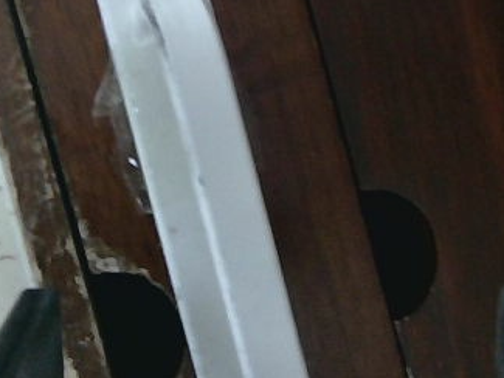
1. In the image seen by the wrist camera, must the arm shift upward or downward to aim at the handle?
Seen from the hand camera, aiming at the handle calls for a shift up.
